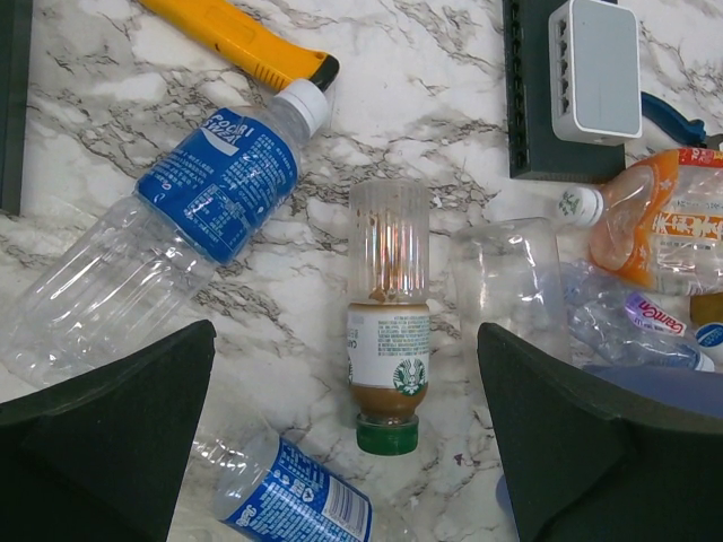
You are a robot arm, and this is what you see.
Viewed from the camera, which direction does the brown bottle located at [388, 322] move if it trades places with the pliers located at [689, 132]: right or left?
Right.

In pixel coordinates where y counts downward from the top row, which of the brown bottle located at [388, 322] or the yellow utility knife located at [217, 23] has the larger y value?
The brown bottle.

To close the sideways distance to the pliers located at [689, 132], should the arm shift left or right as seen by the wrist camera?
Right.

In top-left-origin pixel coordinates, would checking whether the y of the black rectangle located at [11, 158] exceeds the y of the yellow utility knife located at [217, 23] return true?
Yes.

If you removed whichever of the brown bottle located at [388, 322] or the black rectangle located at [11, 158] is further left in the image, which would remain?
The brown bottle.

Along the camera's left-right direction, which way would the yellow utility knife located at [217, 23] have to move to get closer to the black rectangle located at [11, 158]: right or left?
Left.

